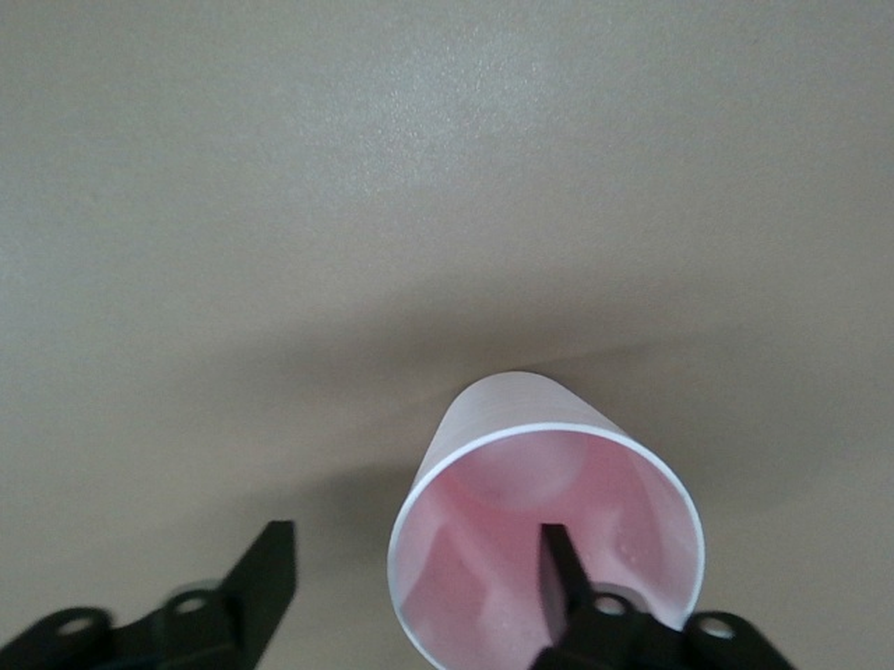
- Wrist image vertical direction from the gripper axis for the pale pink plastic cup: up
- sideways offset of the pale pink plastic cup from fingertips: 38 mm right
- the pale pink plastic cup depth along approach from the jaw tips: 47 mm
